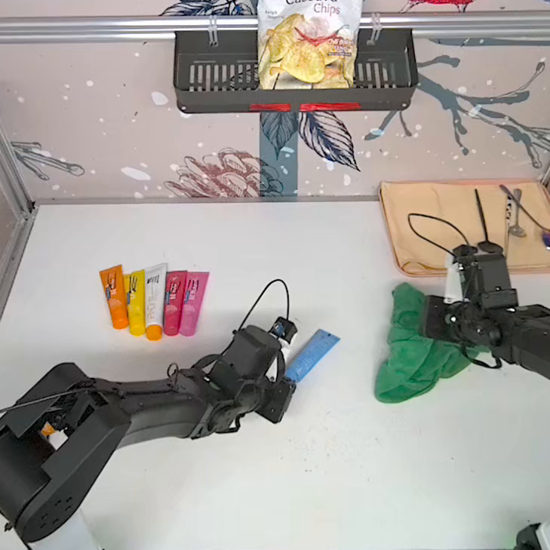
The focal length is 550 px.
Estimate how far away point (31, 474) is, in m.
0.46
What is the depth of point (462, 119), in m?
1.15
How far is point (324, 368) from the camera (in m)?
0.95
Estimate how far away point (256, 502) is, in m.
0.83
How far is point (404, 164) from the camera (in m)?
1.23
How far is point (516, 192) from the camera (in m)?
1.24
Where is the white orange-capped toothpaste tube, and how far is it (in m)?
(156, 275), 1.087 m
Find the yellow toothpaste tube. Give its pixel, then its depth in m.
(135, 282), 1.081 m
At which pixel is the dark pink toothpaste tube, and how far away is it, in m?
(175, 288), 1.068 m
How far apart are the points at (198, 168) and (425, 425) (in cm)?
70.0
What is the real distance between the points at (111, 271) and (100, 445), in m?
0.68
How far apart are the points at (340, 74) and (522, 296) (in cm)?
57.2
